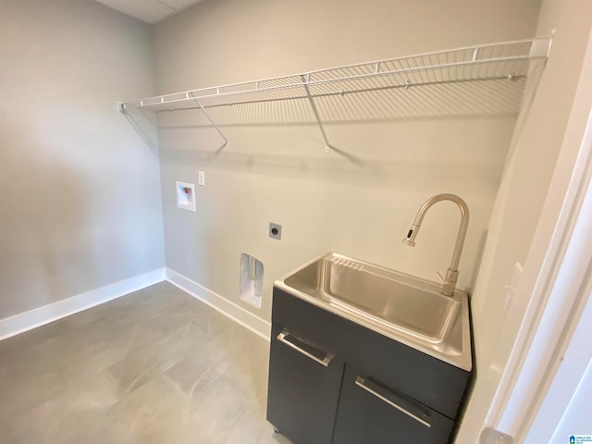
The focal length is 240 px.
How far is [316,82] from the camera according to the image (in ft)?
3.66

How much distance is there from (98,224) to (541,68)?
3.04 metres

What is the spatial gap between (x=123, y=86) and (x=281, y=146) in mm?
1684

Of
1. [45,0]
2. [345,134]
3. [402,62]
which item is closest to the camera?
[402,62]

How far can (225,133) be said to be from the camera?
6.45ft

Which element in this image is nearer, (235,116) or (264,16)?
(264,16)

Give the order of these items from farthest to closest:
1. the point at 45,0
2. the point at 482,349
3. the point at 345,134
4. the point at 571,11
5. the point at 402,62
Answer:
the point at 45,0 → the point at 345,134 → the point at 402,62 → the point at 482,349 → the point at 571,11

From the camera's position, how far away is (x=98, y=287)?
7.78 ft

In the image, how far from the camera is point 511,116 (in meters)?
1.01

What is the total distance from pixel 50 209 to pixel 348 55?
2.50 m

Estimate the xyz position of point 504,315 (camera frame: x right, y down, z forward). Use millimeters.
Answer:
(477, 215, 559)

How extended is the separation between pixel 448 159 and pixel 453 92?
0.30m

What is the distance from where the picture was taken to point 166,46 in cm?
220

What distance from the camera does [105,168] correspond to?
2209 millimetres

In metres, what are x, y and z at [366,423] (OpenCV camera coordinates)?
(0.28, 0.81, 0.98)

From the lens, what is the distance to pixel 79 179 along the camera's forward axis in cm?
207

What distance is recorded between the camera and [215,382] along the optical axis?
167 cm

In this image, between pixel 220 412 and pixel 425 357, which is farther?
pixel 220 412

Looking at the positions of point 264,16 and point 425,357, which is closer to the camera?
point 425,357

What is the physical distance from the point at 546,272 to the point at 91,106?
113 inches

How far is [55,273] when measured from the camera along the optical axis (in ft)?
6.88

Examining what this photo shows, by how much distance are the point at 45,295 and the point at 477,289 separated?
3.10m

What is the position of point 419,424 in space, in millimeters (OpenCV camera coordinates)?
(432, 706, 853)
